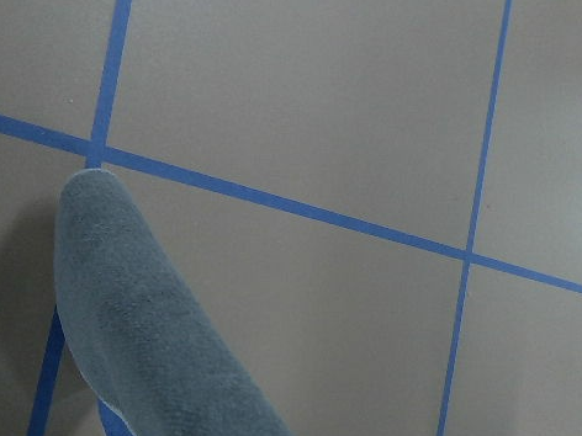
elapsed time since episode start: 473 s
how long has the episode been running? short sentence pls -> The episode has been running for 473 s.
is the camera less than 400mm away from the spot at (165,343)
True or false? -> true
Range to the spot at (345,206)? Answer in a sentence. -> The photo places the spot at (345,206) at a depth of 487mm.
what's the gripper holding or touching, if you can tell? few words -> Can't tell, no jaws clearly visible
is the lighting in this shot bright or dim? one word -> Dim
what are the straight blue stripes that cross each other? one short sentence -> They are grid lines running between the plain greyish panels of the surface.
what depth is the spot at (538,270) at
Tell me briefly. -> The camera depth at the spot at (538,270) is 680mm.
